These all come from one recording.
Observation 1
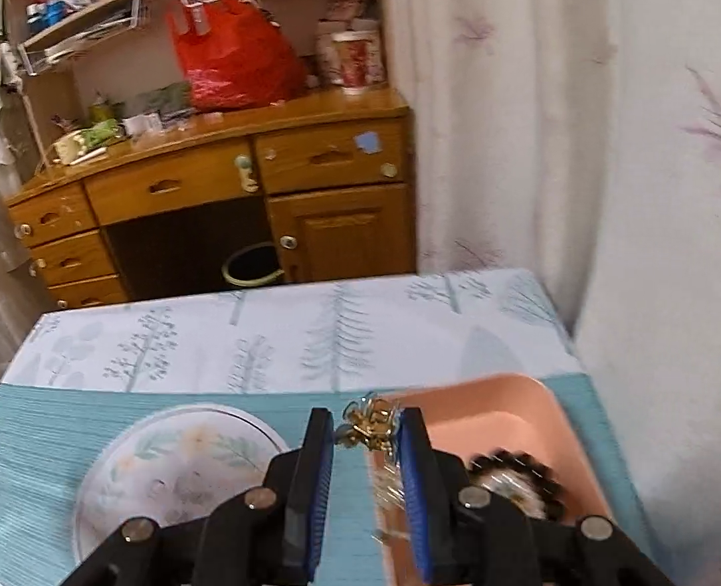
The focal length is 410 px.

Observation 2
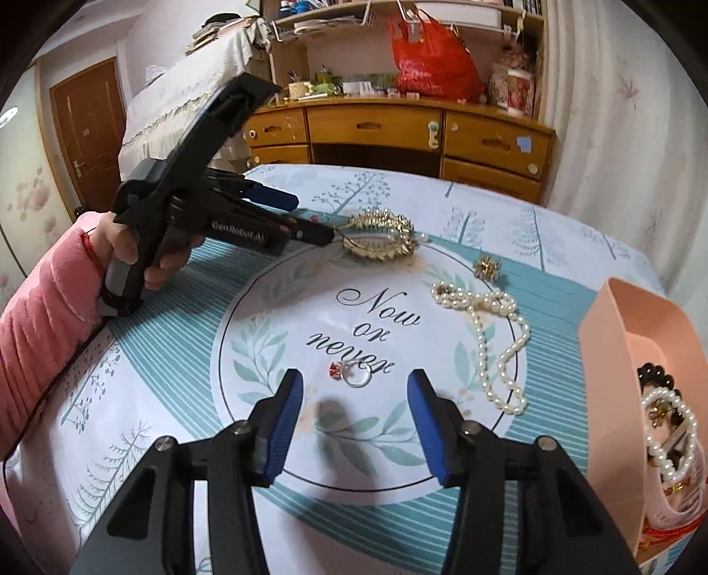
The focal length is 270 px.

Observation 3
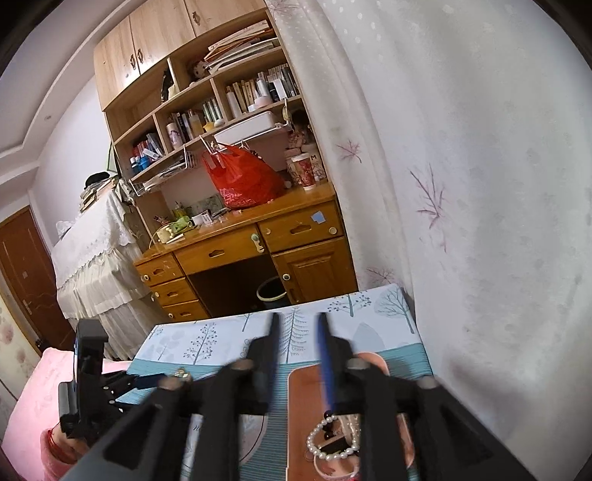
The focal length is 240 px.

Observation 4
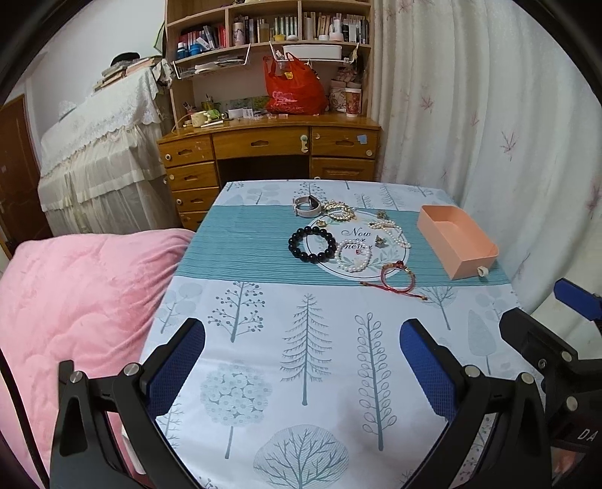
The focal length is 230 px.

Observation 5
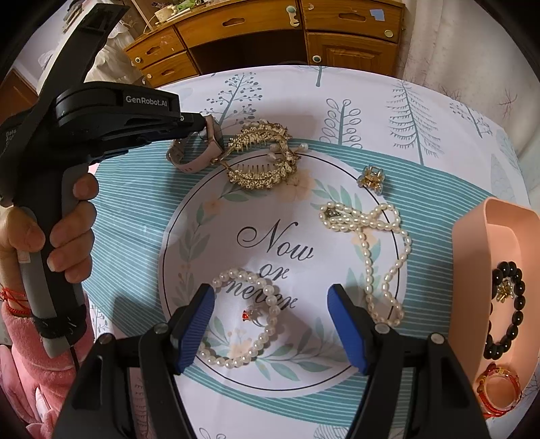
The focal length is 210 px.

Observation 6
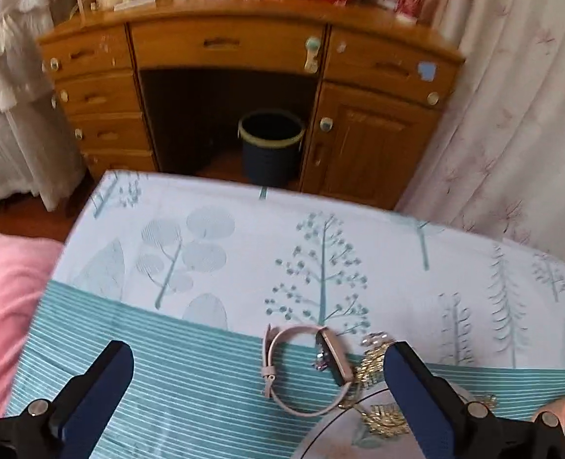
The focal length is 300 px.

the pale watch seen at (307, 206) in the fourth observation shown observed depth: 53.0 centimeters
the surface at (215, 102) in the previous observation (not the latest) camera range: 22.1 centimeters
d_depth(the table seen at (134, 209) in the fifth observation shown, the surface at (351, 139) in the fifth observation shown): 3.1 centimeters
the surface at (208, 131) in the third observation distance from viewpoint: 107.9 centimeters
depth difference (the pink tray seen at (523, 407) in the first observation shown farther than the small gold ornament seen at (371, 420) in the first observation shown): 15.9 centimeters
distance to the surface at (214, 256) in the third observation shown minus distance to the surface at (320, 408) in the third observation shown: 82.2 centimeters
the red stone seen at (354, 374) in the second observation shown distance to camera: 14.8 centimeters
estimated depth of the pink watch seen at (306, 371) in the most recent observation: 20.3 centimeters
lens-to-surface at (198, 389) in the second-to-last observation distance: 13.2 centimeters
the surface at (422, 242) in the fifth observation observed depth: 13.0 centimeters
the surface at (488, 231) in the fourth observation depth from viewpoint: 42.4 centimeters
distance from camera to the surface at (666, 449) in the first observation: 19.5 centimeters
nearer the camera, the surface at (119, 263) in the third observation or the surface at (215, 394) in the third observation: the surface at (215, 394) in the third observation
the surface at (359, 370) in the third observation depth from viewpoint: 7.5 centimeters
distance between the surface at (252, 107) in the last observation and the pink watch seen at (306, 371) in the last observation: 118.2 centimeters
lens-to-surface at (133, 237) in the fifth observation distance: 18.7 centimeters
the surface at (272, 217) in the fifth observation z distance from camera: 16.0 centimeters
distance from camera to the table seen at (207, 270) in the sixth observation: 24.3 centimeters
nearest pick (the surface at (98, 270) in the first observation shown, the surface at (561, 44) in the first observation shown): the surface at (561, 44) in the first observation shown
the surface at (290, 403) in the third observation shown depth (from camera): 23.5 centimeters
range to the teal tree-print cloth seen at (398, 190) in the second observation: 30.2 centimeters
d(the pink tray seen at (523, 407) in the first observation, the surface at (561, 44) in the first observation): 31.8 centimeters
